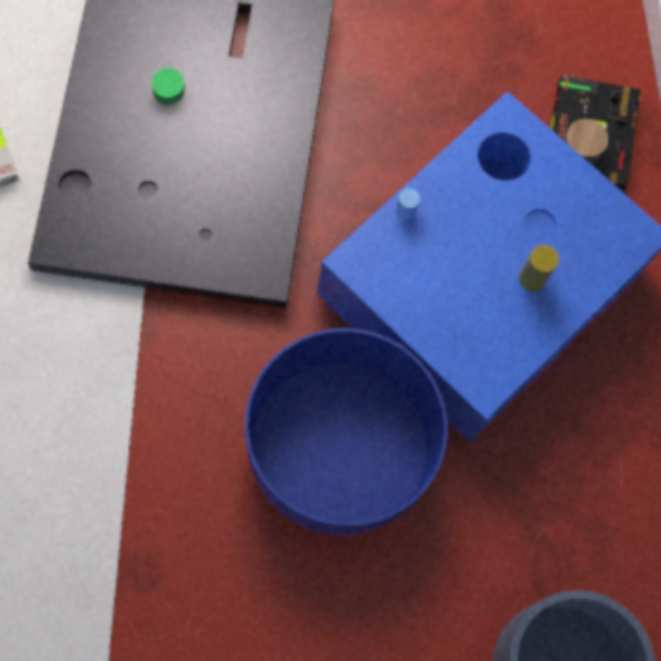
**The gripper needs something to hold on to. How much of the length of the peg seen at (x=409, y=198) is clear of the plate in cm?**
1.7 cm

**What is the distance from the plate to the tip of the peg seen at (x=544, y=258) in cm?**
3.1 cm

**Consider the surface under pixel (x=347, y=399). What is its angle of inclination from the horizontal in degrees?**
0 deg

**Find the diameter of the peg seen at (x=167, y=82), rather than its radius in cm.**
1.9 cm

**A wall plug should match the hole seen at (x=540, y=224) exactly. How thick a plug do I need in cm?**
1.8 cm

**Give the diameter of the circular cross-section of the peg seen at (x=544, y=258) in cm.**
1.5 cm

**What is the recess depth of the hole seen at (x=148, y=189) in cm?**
0.4 cm

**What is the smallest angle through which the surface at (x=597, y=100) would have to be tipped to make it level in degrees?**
0 deg

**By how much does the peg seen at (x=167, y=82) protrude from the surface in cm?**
1.0 cm

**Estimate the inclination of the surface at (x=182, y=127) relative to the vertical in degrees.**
90 deg

